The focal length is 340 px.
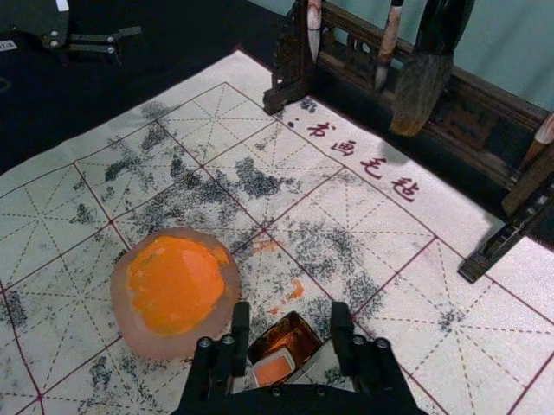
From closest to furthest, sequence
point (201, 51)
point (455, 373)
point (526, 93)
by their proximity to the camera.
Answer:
point (455, 373), point (526, 93), point (201, 51)

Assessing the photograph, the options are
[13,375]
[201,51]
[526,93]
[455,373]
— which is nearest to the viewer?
[455,373]

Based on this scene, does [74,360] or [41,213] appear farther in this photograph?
[41,213]

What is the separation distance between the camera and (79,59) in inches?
11.02

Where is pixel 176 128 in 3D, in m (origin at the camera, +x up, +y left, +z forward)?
(0.087, 0.109, 0.374)

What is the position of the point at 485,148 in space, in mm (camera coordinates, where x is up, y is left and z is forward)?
(43, -151, 242)

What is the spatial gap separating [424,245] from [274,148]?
0.17 metres

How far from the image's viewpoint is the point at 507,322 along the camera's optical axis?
0.23 meters

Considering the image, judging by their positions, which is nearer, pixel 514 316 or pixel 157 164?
pixel 514 316

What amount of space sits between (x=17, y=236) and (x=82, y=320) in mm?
116

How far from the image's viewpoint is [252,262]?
27.3cm

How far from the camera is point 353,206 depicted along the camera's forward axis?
293 mm

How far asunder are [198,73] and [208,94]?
0.05 m

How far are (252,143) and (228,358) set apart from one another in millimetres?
254

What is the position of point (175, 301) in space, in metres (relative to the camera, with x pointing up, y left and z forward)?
(-0.067, 0.071, 0.243)

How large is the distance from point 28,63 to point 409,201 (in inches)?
20.87

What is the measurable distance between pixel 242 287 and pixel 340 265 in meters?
0.08

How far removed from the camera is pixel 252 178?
1.063ft

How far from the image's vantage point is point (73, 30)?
27.8cm

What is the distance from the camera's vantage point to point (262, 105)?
384 mm

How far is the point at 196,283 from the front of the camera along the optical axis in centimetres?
24.8

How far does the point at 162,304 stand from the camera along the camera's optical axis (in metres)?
0.24

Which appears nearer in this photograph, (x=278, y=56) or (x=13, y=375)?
(x=13, y=375)
